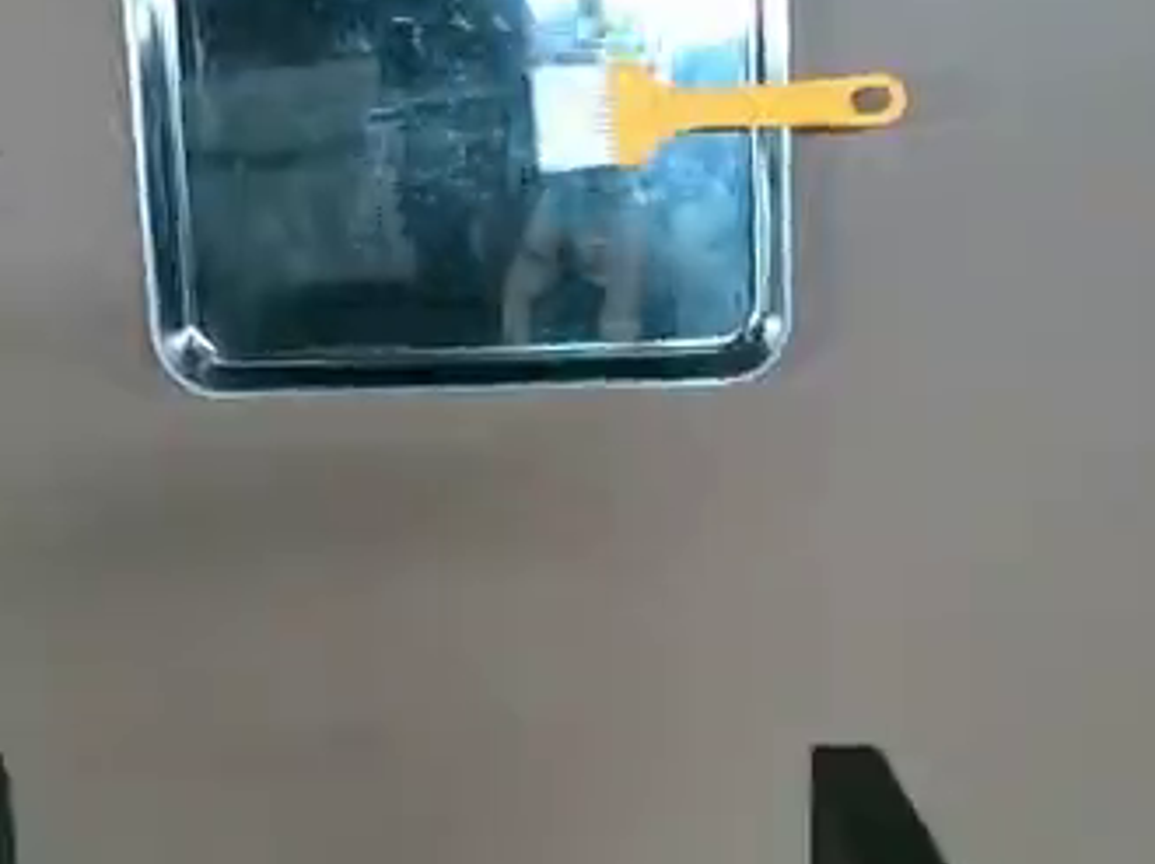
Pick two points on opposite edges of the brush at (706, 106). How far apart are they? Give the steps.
True size ≈ 14.6 cm
Edge pixels: (537, 119), (904, 91)
Apparent size = √((904 − 537)² + (119 − 91)²) = 368 px
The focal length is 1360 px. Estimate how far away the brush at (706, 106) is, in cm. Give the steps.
Depth = focal length × true size ÷ apparent size = 1360 × 14.6 ÷ 368 = 54.0 cm
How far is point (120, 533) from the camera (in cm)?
60.8
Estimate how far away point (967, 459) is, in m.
0.57
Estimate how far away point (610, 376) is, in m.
0.56
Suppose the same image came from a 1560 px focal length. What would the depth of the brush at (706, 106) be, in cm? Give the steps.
Depth = focal length × true size ÷ apparent size = 1560 × 14.6 ÷ 368 = 61.9 cm
